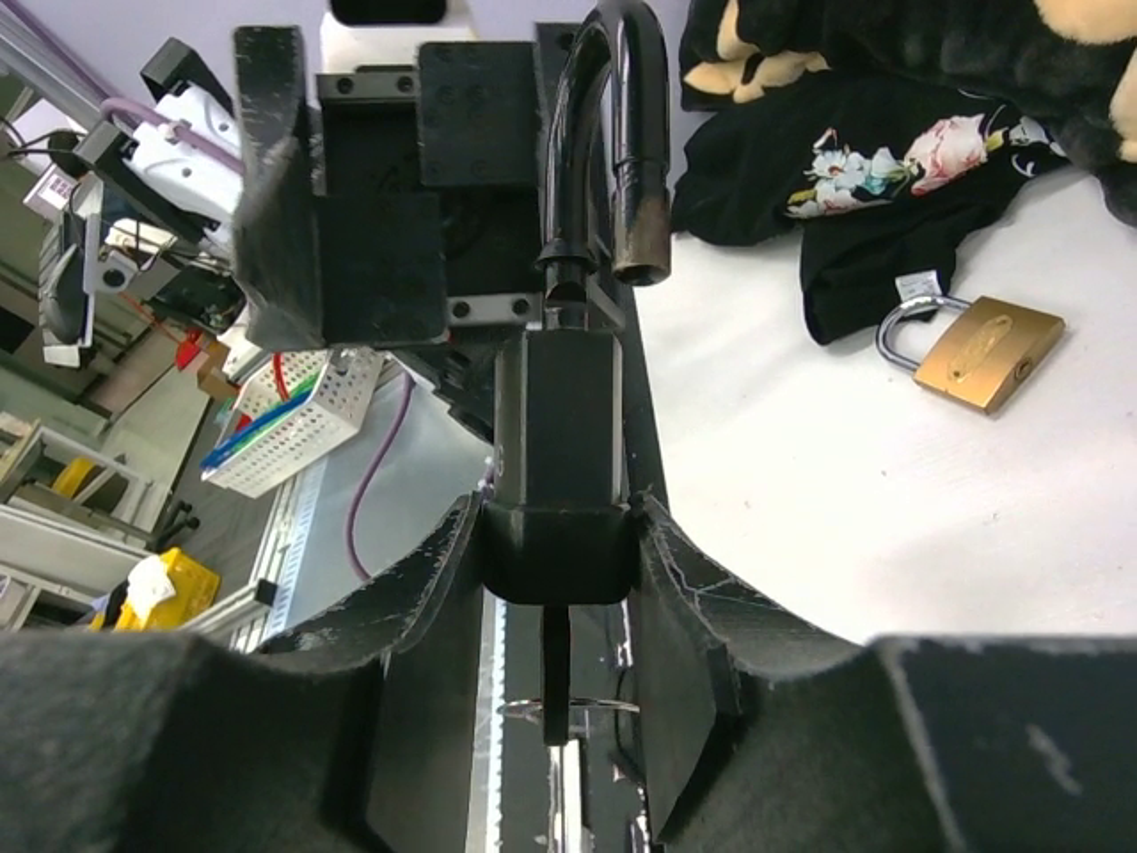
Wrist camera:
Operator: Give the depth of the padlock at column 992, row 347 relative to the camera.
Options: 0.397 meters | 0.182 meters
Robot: 0.397 meters
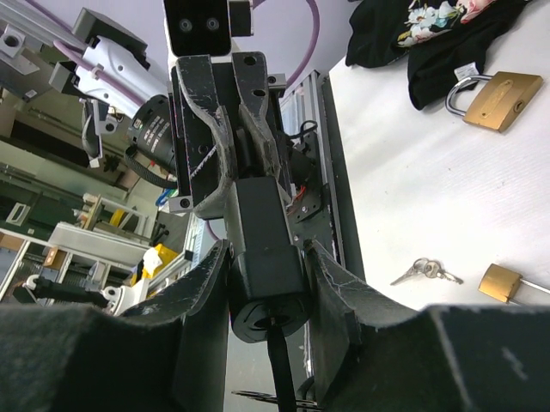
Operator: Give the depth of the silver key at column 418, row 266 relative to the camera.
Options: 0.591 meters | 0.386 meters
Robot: 0.386 meters
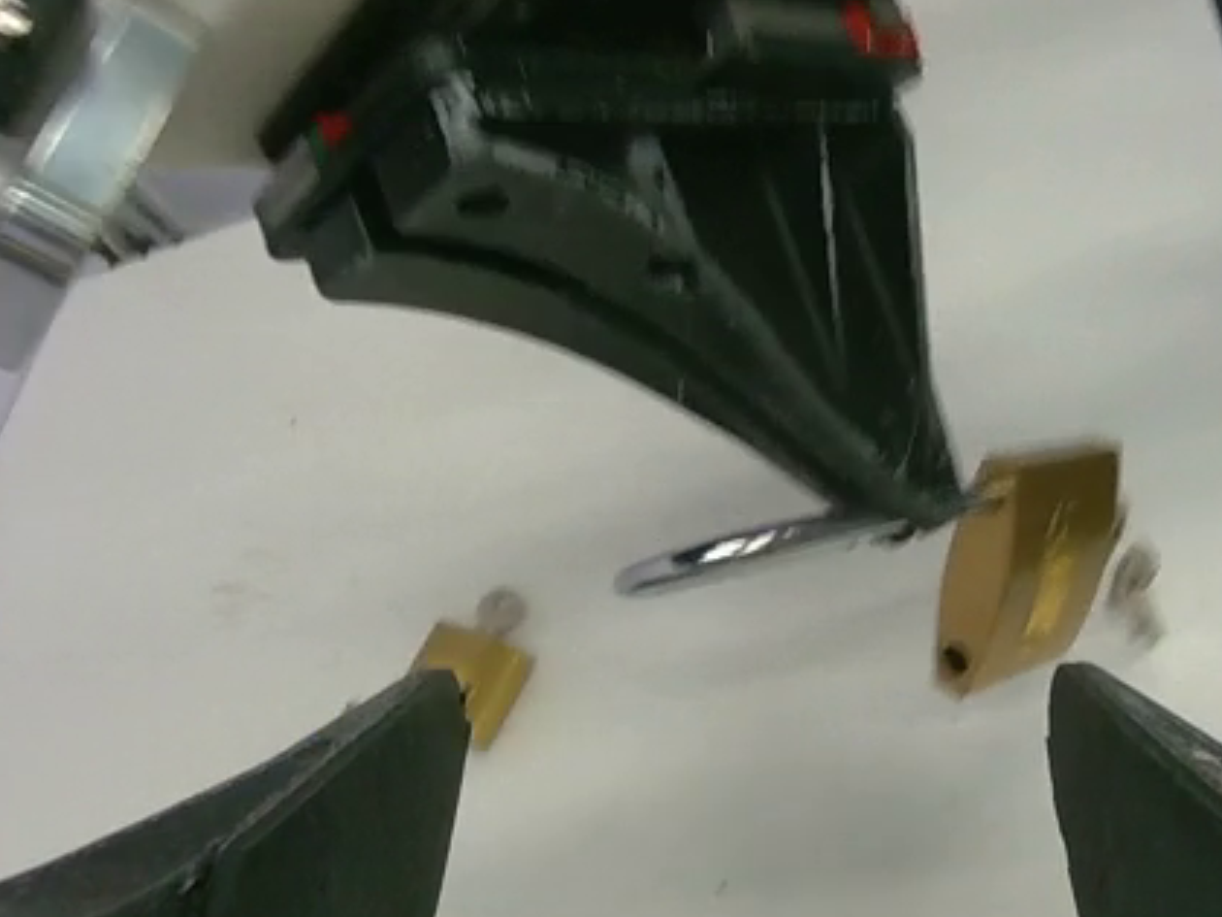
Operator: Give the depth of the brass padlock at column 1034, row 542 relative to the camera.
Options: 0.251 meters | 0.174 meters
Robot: 0.251 meters
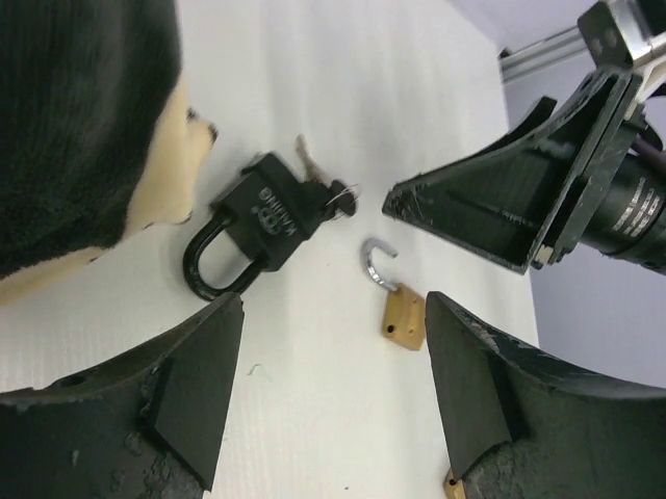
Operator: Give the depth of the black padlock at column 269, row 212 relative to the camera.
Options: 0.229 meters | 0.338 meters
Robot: 0.229 meters
